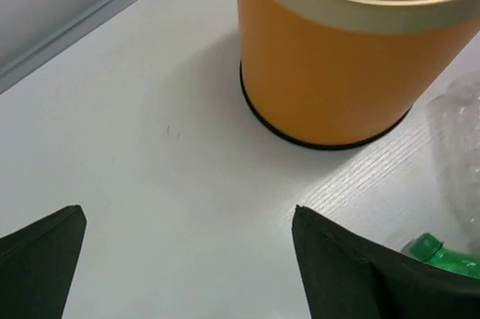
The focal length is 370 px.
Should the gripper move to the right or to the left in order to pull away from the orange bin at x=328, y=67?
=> Left
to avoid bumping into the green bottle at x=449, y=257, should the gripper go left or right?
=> Left
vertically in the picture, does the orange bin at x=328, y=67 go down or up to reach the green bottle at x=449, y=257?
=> Down
